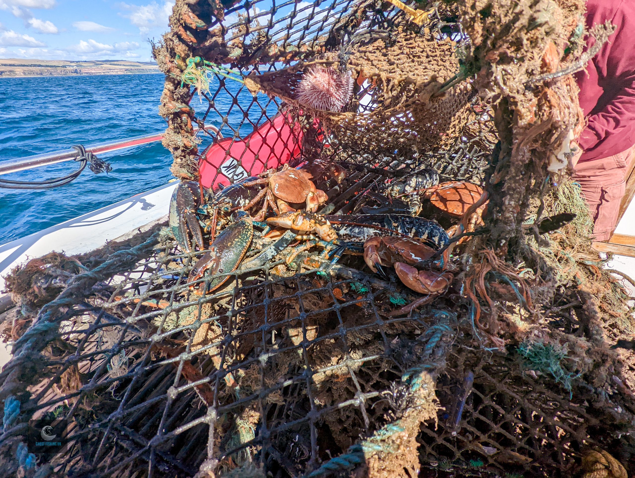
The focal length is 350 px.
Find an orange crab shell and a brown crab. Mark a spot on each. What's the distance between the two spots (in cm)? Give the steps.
Orange crab shell: pixel (453, 196), depth ≈ 80.9 cm
Brown crab: pixel (406, 263), depth ≈ 57.0 cm
Offset in the image plane ≈ 21.9 cm
Depth offset = 80.9 - 57.0 = 23.9 cm
Total distance = √(offset in the image plane² + depth offset²) = √(21.9² + 23.9²) = 32.4 cm
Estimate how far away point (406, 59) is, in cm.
59.9
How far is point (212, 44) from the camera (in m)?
0.712
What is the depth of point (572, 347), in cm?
44.0
